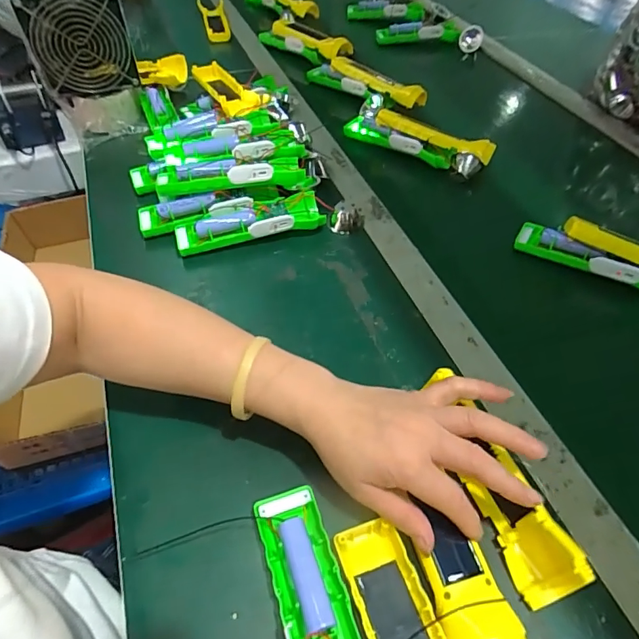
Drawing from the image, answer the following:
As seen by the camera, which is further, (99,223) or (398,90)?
(398,90)

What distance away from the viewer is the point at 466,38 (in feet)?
2.938

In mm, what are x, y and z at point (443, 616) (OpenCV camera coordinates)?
(75, 179, 280)

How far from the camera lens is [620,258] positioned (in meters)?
0.471

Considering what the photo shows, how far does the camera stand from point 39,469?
0.558 meters

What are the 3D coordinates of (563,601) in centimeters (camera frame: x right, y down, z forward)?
(15.7, 18.2, 29.8)

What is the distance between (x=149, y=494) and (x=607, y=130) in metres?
0.796

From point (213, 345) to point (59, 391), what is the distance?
0.339 m

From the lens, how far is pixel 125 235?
1.802 ft

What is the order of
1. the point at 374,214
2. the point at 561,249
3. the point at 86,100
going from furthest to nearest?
the point at 86,100
the point at 374,214
the point at 561,249

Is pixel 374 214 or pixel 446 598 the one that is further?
pixel 374 214

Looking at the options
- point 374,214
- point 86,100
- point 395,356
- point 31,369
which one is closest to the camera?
point 31,369

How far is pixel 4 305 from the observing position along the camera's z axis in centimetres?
24.7

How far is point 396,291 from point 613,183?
52.7cm

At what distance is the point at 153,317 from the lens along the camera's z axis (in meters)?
0.324

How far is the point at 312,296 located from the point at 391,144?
297 millimetres

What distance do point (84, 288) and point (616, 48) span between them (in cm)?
81.8

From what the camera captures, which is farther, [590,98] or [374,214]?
[590,98]

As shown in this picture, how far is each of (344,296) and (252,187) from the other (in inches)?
6.73

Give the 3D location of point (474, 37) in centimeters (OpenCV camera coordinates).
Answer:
(29.9, -54.5, 89.4)

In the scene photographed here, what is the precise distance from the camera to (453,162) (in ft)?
1.980

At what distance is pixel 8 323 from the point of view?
250 millimetres

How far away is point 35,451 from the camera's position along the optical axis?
51.2 cm
